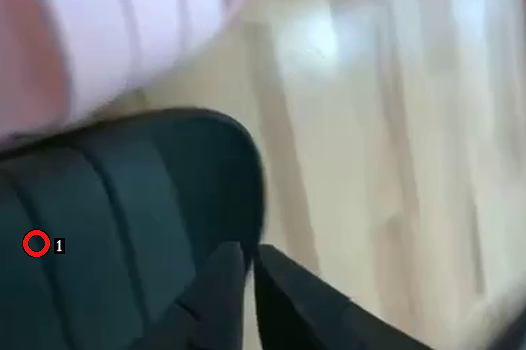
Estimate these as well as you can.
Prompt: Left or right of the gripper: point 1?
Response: left

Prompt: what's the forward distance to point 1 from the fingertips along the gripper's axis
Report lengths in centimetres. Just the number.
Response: 2.3

